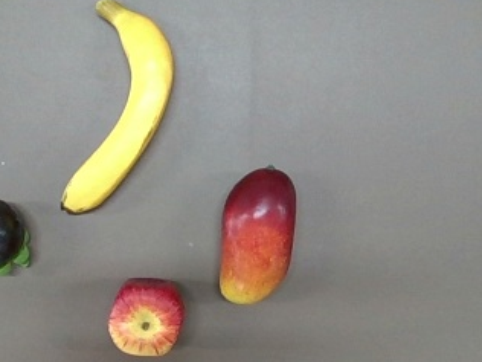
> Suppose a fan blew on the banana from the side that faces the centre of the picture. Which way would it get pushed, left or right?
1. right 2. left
2
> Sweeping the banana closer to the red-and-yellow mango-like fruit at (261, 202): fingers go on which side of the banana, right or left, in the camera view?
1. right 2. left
2
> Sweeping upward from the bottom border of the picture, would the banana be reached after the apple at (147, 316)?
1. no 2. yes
2
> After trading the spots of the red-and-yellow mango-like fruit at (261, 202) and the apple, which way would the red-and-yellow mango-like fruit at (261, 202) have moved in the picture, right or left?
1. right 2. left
2
